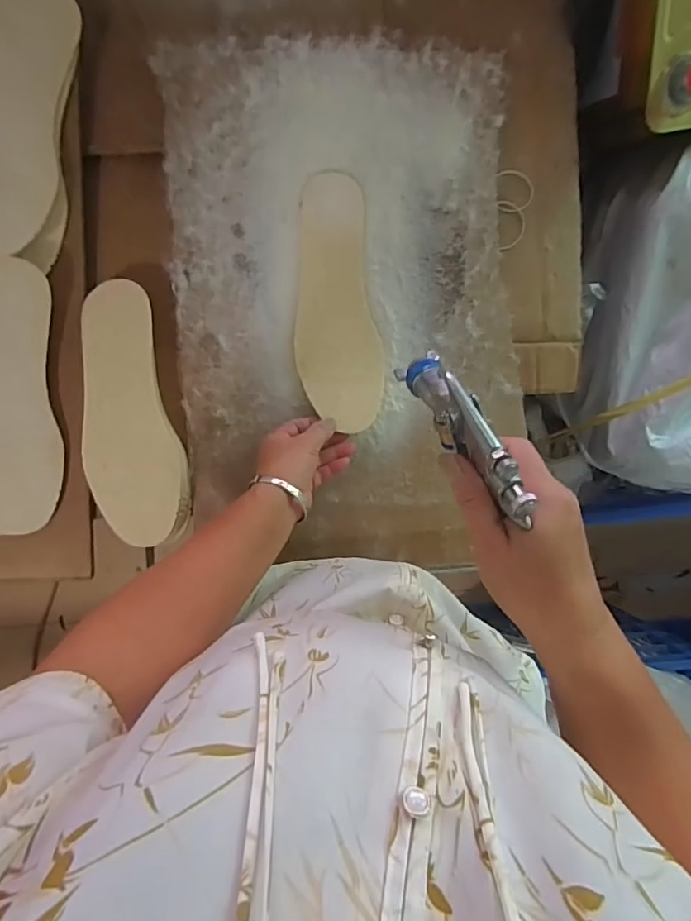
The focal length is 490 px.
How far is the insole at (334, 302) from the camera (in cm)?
52.8
